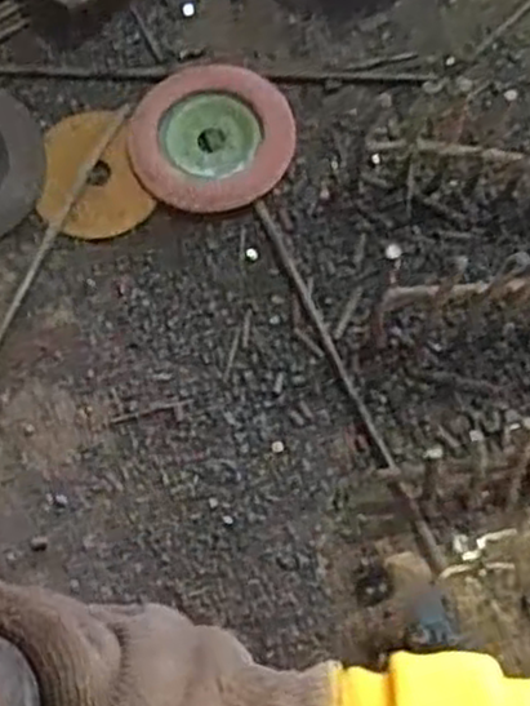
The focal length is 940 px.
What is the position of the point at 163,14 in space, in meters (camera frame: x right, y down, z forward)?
(-0.060, -0.198, 0.555)

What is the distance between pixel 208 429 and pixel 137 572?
0.08 meters

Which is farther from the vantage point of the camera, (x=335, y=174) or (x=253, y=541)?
(x=335, y=174)

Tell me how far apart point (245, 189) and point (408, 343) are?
4.75 inches

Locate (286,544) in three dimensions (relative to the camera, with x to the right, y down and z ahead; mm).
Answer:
(10, 93, 462)

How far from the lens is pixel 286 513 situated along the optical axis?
0.47m

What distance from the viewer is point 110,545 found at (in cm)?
46.0

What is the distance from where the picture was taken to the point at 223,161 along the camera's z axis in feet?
1.70

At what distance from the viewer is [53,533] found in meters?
0.46

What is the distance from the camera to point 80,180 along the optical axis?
1.690 ft

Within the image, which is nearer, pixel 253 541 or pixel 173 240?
pixel 253 541

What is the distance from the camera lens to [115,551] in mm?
459

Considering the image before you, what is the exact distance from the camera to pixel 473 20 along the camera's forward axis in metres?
0.56

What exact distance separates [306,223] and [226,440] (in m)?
0.13

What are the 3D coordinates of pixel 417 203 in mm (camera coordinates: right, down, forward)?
(82, -81, 523)

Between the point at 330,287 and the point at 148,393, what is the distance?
111mm

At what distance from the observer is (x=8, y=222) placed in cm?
50.7

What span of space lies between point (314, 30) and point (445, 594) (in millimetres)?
326

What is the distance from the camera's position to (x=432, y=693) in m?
0.35

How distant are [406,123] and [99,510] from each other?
27.1cm
